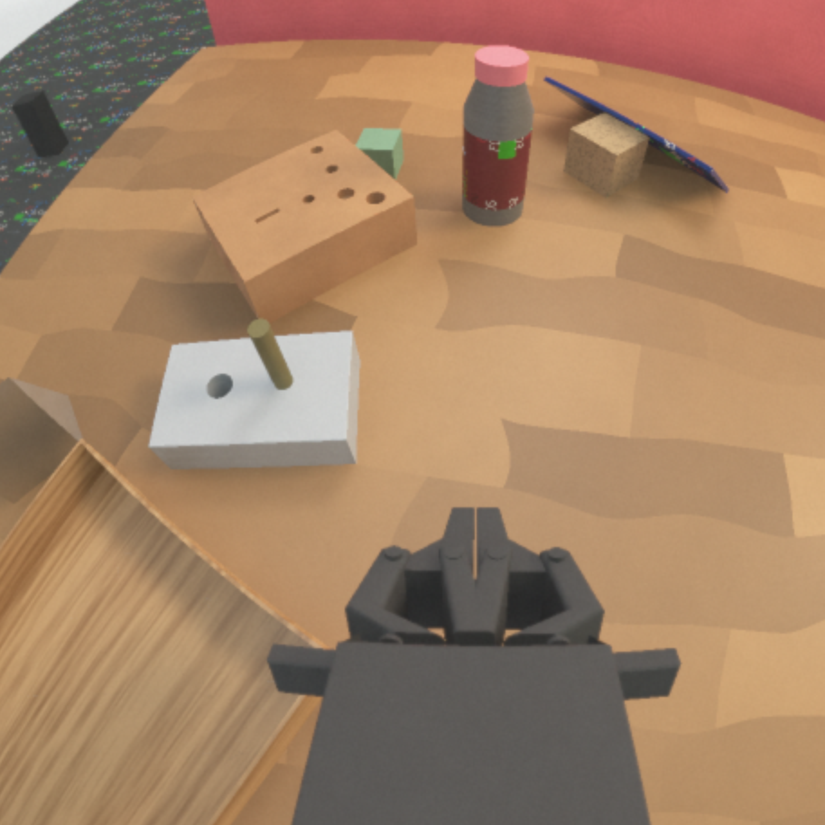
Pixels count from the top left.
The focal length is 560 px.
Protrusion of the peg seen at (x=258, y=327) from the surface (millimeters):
44
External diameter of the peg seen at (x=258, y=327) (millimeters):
10
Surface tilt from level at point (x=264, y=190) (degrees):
0
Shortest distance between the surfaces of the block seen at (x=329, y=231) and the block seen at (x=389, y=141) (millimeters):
5
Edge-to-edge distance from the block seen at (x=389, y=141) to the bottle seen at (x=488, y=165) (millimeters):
55
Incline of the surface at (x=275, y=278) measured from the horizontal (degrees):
90
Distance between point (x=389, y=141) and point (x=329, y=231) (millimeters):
113
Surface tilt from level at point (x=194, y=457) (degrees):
90
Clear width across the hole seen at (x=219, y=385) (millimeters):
15
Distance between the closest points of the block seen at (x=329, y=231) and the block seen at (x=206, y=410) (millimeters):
29
